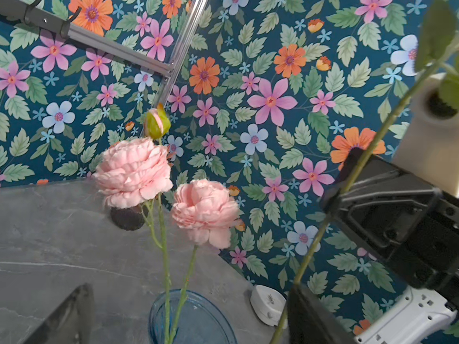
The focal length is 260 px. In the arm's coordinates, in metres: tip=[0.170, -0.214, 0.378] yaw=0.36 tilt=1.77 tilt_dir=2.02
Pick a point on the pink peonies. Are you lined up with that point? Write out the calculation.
Pink peonies: at (132, 172)
Spot straight below the gripper: below the image
Error right in the image ~ -0.045 m
Error up in the image ~ 0.148 m
Image right, in the arm's axes = (cos(yaw), sin(yaw)) = (cos(0.36), sin(0.36)) = (0.936, 0.352)
Image up, in the arm's axes = (-sin(yaw), cos(yaw)) = (-0.352, 0.936)
Move = error right * image right + error up * image up = -0.045 * (0.936, 0.352) + 0.148 * (-0.352, 0.936) = (-0.094, 0.123) m
New position = tip + move = (0.170, -0.214) + (-0.094, 0.123) = (0.076, -0.091) m
Length of the move = sqrt((-0.094)**2 + 0.123**2) = 0.155 m
Lined up (within 0.02 m)? 0.155 >= 0.02, so no
